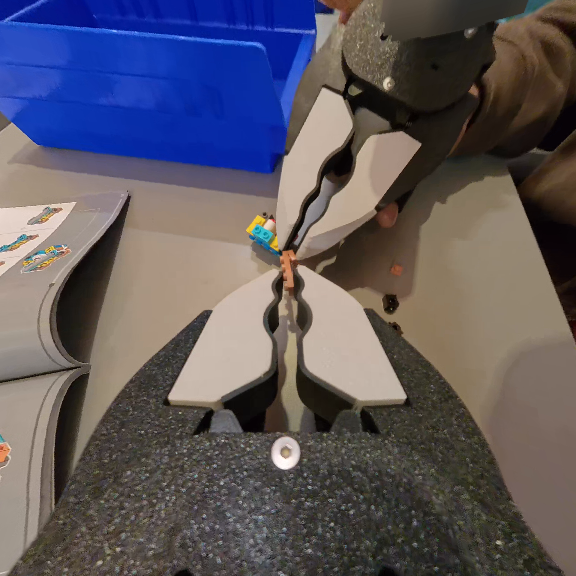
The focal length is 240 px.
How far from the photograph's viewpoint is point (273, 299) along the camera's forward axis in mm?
101

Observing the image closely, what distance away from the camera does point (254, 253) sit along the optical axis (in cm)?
20.4

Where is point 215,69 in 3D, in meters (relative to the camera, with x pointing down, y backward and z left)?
(-0.151, -0.167, 0.050)

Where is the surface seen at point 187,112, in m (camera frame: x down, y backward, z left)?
(-0.145, -0.201, 0.084)

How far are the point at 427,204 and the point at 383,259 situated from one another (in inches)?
3.23

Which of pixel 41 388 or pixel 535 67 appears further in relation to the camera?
pixel 535 67

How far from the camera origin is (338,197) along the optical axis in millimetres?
141

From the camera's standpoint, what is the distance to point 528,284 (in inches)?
7.48

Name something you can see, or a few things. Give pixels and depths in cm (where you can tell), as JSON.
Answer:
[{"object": "thin brown plate", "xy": [289, 280]}, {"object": "grey table", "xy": [187, 280], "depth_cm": 19.2}, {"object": "open instruction booklet", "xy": [46, 280], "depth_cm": 14.9}, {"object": "blue bin", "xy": [140, 78], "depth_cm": 18.1}]

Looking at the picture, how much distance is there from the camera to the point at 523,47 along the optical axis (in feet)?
0.59

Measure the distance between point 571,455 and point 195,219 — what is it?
305 millimetres

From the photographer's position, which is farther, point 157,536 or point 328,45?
point 328,45

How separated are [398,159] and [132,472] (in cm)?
16.5

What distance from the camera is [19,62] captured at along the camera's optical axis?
0.19 m

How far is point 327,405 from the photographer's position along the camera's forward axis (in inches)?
2.72

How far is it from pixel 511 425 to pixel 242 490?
0.18 m

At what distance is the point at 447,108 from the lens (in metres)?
0.13

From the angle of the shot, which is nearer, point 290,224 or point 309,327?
point 309,327
